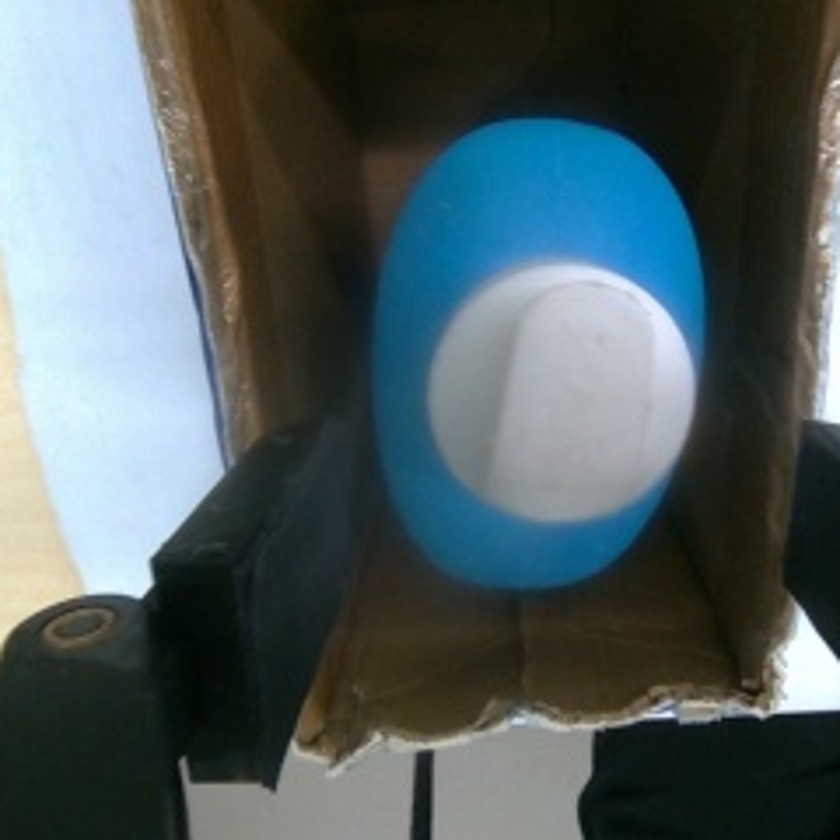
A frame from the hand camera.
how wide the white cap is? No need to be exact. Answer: about 32 mm
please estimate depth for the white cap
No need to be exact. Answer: about 84 mm
